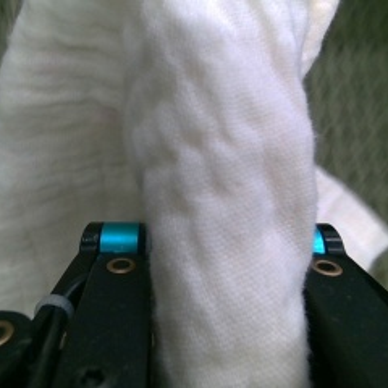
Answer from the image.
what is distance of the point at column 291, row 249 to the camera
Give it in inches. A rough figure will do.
3 inches
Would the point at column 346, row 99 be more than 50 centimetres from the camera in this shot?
no
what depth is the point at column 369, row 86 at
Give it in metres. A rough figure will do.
0.20 metres
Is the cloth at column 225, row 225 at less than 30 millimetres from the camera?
no
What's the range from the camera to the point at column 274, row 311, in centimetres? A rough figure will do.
6 centimetres
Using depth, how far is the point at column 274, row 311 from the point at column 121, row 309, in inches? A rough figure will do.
1 inch
